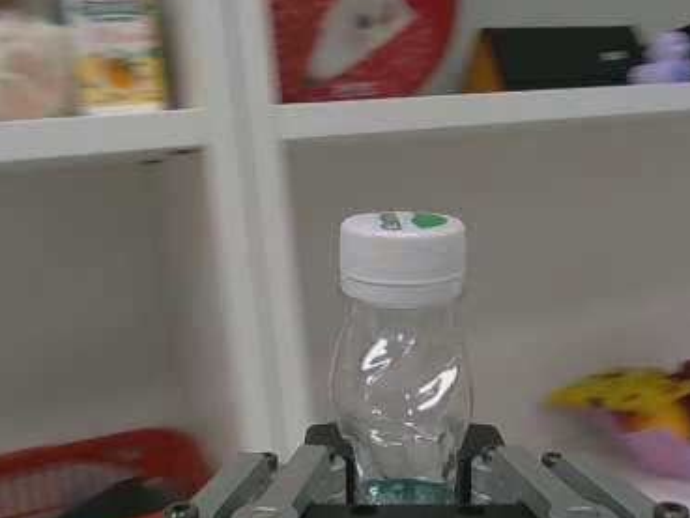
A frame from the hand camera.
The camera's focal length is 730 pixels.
Operator: Depth reading at the surface at (524, 178)? A rough figure will do. Don't use digits.
Robot: Seventy-two centimetres.
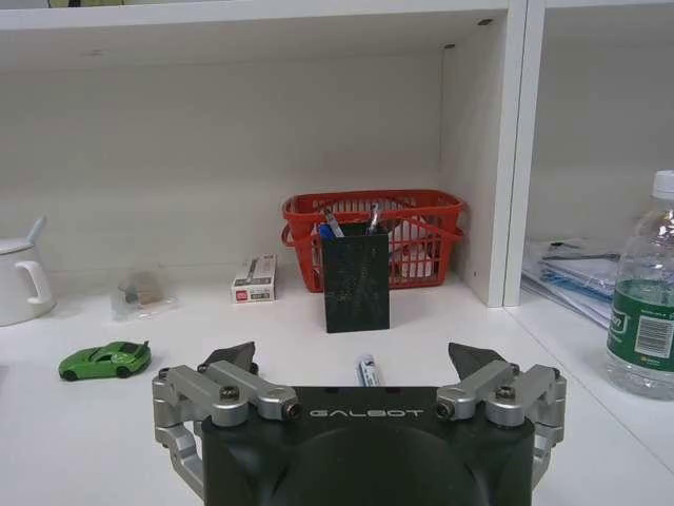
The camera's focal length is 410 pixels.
Operator: Depth reading at the red basket seen at (422, 227)? A rough figure will do. Don't use digits.
Robot: Fifty-three centimetres.
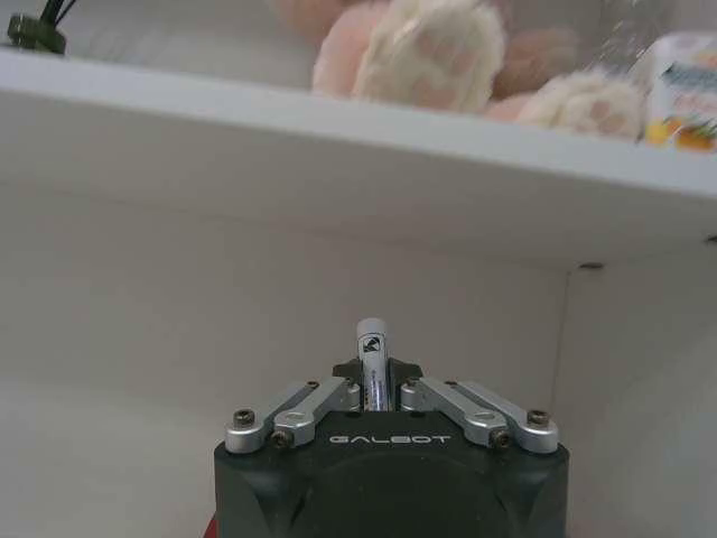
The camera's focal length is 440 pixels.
Operator: Depth reading at the surface at (234, 356)? A rough figure will do. Don't use digits.
Robot: Thirty-seven centimetres.
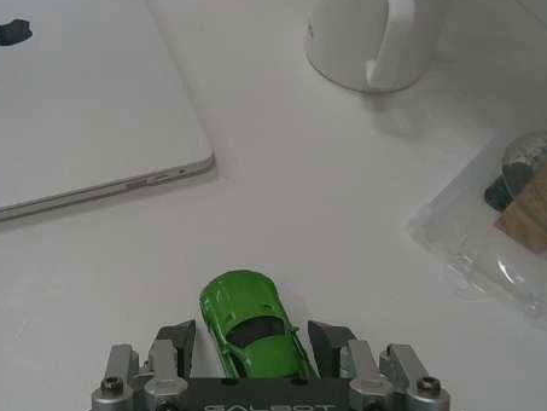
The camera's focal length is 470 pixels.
Operator: Depth reading at the white desk seen at (358, 201)? A rough figure will do. Don't use digits.
Robot: Twenty-nine centimetres.
